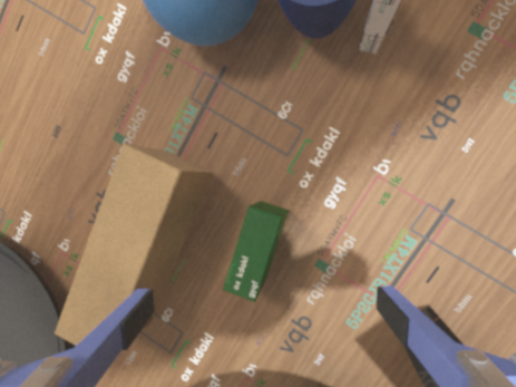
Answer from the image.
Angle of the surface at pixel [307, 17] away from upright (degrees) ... 3 degrees
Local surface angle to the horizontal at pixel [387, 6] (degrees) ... 90 degrees
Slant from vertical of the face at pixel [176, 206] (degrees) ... 0 degrees
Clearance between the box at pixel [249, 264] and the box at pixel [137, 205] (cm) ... 3.8 centimeters
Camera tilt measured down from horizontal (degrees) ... 79 degrees
